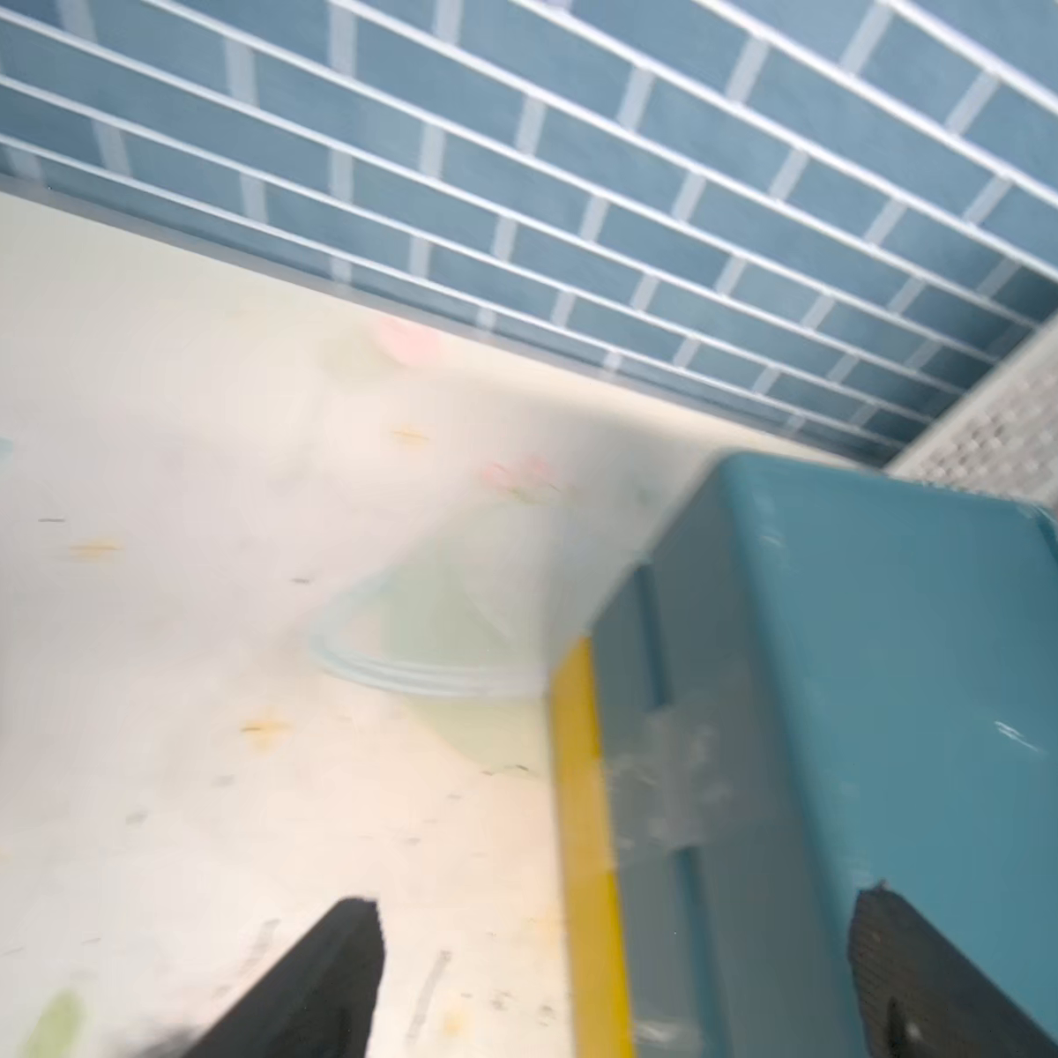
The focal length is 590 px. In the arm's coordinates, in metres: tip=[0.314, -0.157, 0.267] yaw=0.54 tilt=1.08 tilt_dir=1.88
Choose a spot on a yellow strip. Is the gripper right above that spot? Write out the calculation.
Yellow strip: at (577, 755)
Going straight down, the gripper lands at: (410, 941)
Offset right in the image ≈ 0.069 m
Offset up in the image ≈ 0.082 m
Image right, in the arm's axes = (cos(yaw), sin(yaw)) = (cos(0.54), sin(0.54)) = (0.858, 0.514)
Image up, in the arm's axes = (-sin(yaw), cos(yaw)) = (-0.514, 0.858)
Move = offset right × image right + offset up × image up = 0.069 × (0.858, 0.514) + 0.082 × (-0.514, 0.858) = (0.017, 0.106) m
Target = tip + move = (0.314, -0.157) + (0.017, 0.106) = (0.331, -0.051) m
Distance to move = √(0.017² + 0.106²) = 0.107 m
Lined up (within 0.02 m)? 0.107 ≥ 0.02, so no
